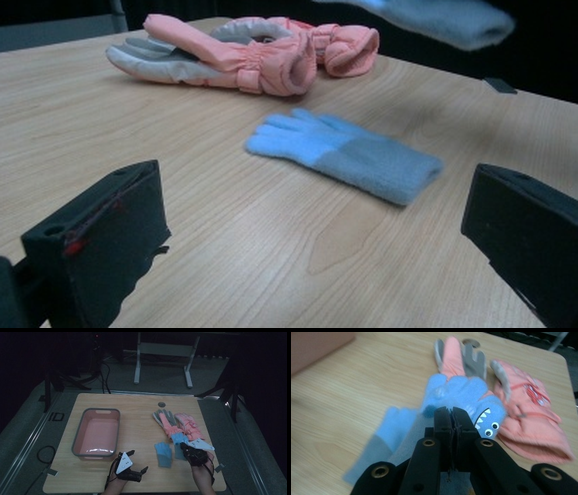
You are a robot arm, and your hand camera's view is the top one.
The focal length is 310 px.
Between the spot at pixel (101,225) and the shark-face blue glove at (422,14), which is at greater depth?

the shark-face blue glove at (422,14)

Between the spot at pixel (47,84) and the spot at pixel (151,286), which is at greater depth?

the spot at pixel (47,84)

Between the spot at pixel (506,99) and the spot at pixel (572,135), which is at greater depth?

the spot at pixel (506,99)

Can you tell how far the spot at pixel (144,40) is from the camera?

around 31.7 cm

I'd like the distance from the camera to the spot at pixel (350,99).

around 31.8 cm

